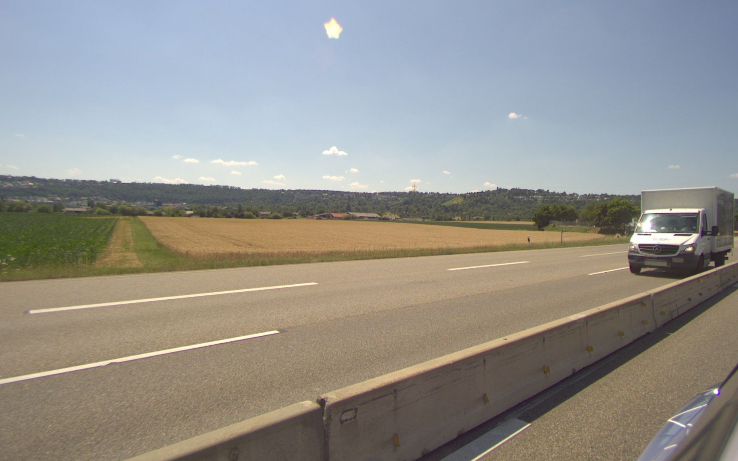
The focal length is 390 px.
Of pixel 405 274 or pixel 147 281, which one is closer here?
pixel 147 281

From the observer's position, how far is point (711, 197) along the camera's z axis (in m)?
14.0

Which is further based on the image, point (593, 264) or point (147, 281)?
point (593, 264)

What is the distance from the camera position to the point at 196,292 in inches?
347

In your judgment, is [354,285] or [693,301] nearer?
[693,301]

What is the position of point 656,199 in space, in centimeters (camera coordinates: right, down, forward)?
(1102, -114, 1518)

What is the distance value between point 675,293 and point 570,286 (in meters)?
3.55

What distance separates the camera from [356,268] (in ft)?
46.4

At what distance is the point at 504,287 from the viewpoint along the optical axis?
32.5 feet

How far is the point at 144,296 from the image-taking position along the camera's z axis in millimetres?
8293

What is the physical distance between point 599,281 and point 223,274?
11091 mm

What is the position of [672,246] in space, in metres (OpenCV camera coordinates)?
(9.80, 0.49, 12.81)

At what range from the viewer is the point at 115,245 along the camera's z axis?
38.2 m

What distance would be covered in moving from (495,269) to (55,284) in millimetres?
13284

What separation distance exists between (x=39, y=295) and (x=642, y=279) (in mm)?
15443

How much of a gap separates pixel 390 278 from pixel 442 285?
1.79m

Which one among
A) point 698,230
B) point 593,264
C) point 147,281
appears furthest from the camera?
point 593,264

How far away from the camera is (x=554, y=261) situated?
710 inches

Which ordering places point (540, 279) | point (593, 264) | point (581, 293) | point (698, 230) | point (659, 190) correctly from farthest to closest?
point (593, 264)
point (659, 190)
point (698, 230)
point (540, 279)
point (581, 293)

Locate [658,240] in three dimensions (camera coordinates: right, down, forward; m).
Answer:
(9.57, 0.30, 13.14)

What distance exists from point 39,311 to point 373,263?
11314 millimetres

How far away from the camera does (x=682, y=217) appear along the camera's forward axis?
1447 centimetres

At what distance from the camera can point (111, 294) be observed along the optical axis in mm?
8452
